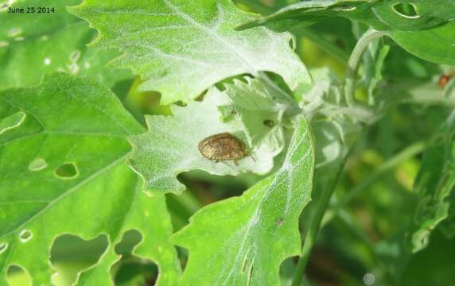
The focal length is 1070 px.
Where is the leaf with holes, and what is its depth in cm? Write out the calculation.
Pixel: (207, 122)
Opposite edges: (130, 164), (294, 105)
Span in the image = sqrt((294 - 130)^2 + (164 - 105)^2) = 174 px
True span: about 2.2 cm
Depth = focal length * true span / span in the image = 1070 * 2.2 / 174 = 13.5 cm
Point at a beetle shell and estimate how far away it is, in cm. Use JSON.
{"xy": [222, 147], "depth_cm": 13.0}
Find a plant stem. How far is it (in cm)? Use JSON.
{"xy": [357, 62], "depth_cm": 13.3}
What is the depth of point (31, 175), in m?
0.142
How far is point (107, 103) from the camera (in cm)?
14.3
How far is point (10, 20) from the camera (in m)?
0.156
